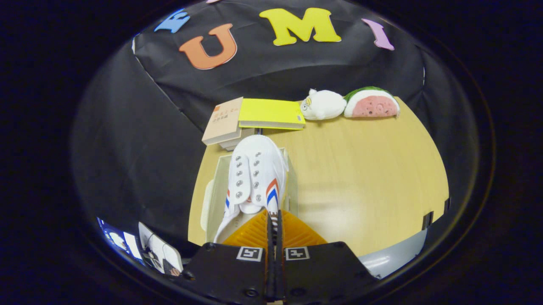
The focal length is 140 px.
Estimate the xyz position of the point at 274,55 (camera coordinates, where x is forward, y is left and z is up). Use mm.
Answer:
(486, 4, 560)

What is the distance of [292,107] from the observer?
1.854ft

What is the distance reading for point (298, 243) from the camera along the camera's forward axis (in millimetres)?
79

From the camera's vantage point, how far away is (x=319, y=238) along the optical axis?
0.272 feet

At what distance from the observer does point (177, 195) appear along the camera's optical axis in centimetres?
70.4

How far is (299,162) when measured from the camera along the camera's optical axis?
466 mm

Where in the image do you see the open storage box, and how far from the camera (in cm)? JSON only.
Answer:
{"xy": [217, 186], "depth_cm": 32.5}

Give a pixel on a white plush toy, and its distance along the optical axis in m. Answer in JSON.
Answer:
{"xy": [322, 105], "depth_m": 0.475}

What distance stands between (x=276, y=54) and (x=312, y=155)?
0.581 m

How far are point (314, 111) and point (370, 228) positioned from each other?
0.518 metres

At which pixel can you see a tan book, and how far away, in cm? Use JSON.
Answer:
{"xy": [222, 122], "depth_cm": 51.3}

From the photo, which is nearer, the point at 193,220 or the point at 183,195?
the point at 193,220

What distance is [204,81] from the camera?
579mm

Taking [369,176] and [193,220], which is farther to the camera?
[193,220]

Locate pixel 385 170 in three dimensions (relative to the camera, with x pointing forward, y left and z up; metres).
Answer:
(0.348, -0.374, -0.058)

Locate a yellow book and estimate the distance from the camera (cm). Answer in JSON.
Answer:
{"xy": [271, 113], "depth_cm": 52.1}

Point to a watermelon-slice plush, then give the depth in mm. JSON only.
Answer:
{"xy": [371, 103], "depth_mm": 412}

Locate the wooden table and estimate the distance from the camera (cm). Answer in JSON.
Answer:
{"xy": [360, 178], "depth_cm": 36.8}

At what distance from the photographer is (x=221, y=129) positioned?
0.489m

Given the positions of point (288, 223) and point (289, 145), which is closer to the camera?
point (288, 223)

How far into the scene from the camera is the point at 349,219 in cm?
31.0

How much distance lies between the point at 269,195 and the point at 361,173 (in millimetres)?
369

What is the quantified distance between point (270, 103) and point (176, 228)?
1063mm
